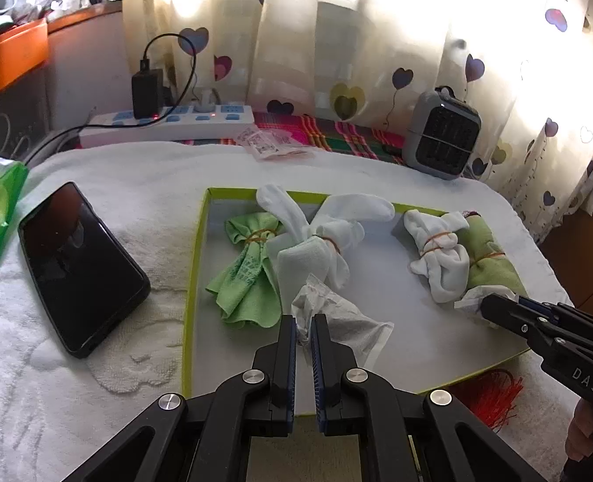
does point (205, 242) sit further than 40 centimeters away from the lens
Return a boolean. False
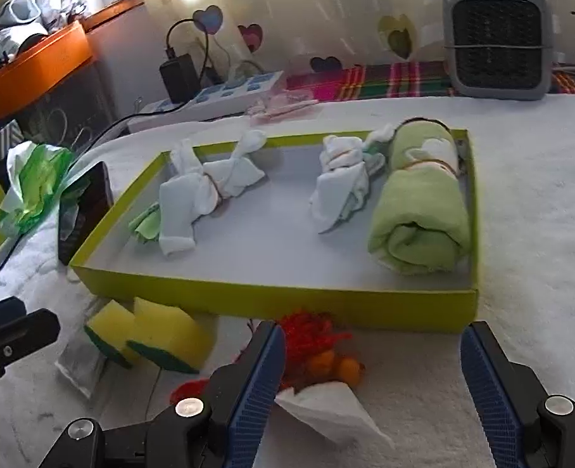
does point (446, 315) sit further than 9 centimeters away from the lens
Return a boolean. True
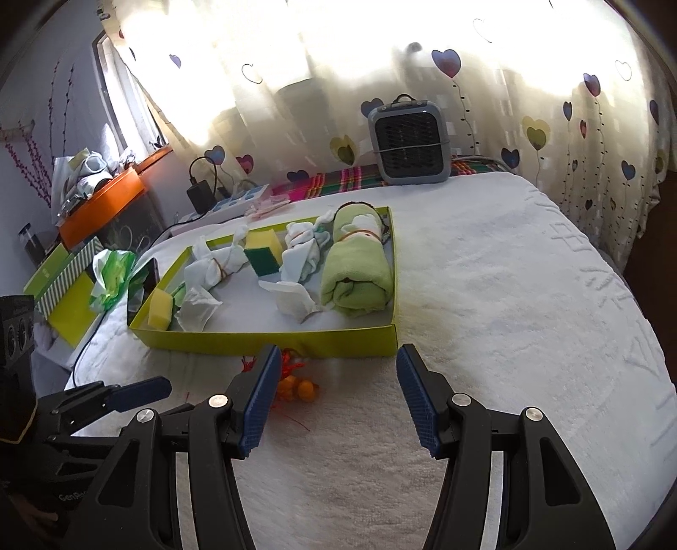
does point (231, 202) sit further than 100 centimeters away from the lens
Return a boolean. False
